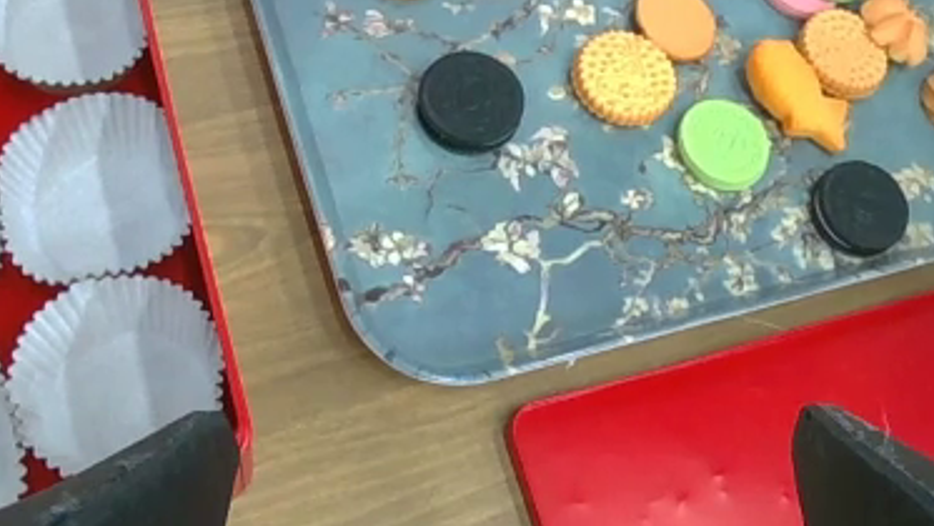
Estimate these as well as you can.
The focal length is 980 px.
If you average the pixel positions of the orange cookie @ x=622, y=71 and the black cookie @ x=472, y=96, is the result to the right or left of the black cookie @ x=472, y=96?
Answer: right
Which half of a mirrored copy of this photo contains the orange cookie @ x=622, y=71, left or right?
Answer: left
